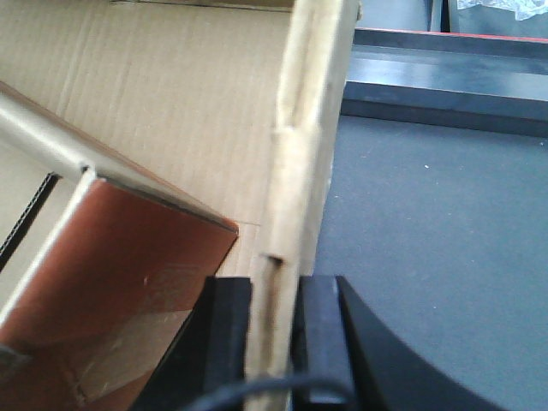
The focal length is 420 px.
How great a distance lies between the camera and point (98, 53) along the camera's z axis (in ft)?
0.993

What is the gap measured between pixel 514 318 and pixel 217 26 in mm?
480

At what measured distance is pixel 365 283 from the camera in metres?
0.563

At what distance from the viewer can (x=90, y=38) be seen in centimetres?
30.6

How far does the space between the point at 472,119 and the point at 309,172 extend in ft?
2.125

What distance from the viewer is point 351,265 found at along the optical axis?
1.894ft

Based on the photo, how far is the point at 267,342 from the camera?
9.4 centimetres

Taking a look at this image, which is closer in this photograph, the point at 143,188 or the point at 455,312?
the point at 143,188

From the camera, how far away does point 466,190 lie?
0.626m

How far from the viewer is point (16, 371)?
0.111 metres

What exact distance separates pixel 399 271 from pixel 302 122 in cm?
51.8

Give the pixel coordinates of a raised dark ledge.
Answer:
(444, 86)

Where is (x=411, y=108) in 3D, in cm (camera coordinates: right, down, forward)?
(21.3, -12.9, 65.4)

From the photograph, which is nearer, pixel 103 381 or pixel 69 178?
pixel 69 178

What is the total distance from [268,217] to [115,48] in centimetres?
26.1

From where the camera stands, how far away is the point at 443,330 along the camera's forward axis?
0.517m

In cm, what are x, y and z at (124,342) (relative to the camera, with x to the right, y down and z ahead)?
(-5.8, 5.9, 16.4)

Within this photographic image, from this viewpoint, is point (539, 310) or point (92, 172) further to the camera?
point (539, 310)
